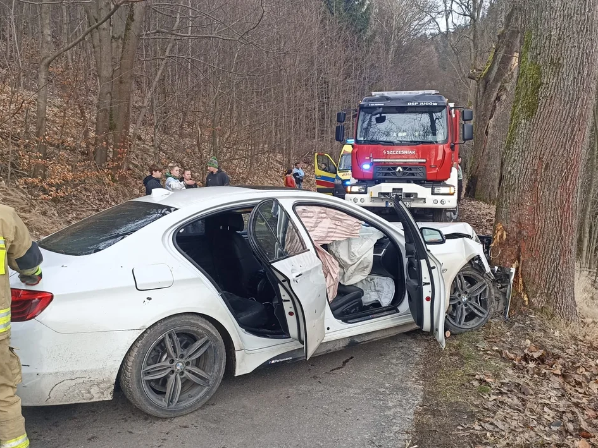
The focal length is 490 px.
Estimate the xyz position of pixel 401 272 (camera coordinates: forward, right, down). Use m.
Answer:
(4.60, 0.97, 0.45)

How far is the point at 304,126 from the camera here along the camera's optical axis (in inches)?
947

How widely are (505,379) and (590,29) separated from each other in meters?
3.89

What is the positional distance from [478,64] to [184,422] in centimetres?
2122

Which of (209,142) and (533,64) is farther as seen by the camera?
(209,142)

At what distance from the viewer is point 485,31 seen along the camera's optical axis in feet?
78.5

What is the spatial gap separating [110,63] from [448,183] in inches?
307

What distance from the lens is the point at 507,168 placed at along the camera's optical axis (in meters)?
5.71

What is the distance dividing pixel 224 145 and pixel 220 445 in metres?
12.8

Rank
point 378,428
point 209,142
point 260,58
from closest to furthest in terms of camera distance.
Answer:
1. point 378,428
2. point 209,142
3. point 260,58

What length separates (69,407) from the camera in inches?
138

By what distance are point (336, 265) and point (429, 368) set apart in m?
1.24

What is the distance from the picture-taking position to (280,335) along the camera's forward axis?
12.5 ft

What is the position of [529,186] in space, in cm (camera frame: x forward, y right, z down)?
(544, 260, -43)

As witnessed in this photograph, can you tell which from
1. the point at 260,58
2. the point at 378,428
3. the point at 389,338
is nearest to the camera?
the point at 378,428

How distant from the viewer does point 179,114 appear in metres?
14.0

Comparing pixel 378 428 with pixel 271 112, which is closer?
pixel 378 428

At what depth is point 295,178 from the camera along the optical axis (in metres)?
16.6

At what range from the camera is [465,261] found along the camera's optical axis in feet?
15.6

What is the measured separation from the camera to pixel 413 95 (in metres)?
11.0

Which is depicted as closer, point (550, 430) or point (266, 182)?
point (550, 430)

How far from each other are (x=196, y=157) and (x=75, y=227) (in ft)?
36.7

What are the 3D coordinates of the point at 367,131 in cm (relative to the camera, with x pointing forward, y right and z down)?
(1083, 152, -205)
